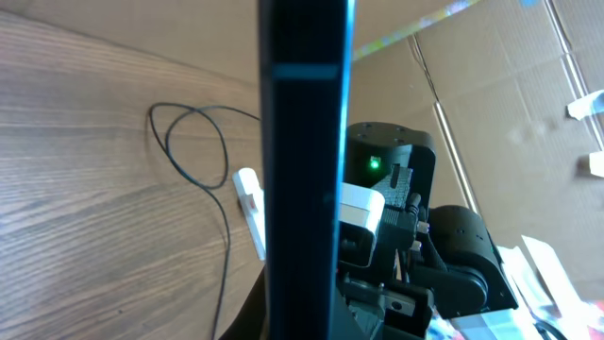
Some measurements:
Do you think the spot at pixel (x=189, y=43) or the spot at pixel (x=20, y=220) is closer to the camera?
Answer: spot at pixel (x=20, y=220)
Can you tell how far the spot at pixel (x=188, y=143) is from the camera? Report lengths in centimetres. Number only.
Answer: 60.0
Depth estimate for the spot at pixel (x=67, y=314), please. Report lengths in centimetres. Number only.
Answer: 35.0
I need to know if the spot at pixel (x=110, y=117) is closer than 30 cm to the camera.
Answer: no
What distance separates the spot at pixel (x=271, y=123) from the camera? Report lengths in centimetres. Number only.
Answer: 4.7
